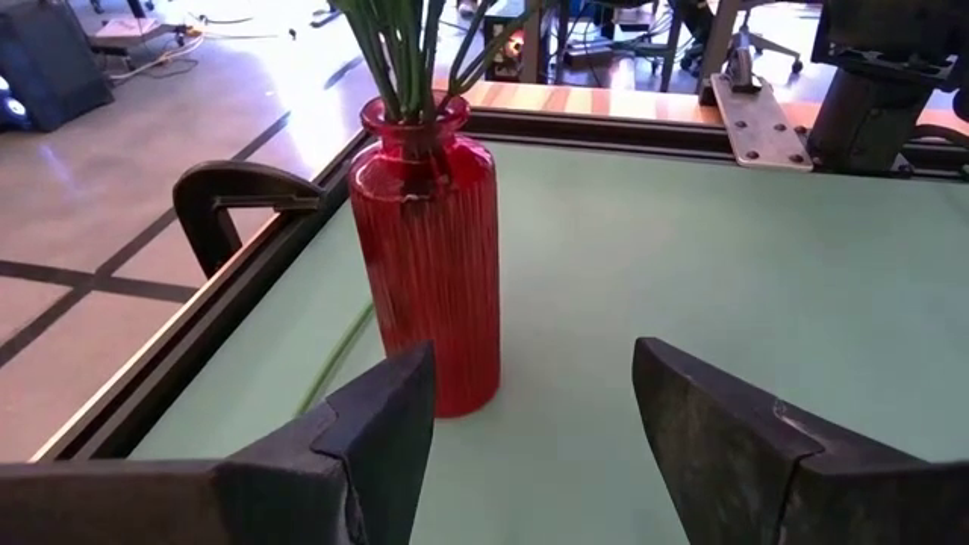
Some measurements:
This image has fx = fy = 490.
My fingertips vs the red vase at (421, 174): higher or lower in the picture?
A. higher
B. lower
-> B.
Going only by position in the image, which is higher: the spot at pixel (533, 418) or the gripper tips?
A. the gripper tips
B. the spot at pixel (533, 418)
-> A.
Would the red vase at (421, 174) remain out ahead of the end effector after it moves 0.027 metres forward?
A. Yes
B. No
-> A.
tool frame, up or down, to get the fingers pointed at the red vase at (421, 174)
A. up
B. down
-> A.
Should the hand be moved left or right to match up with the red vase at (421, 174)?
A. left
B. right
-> A.
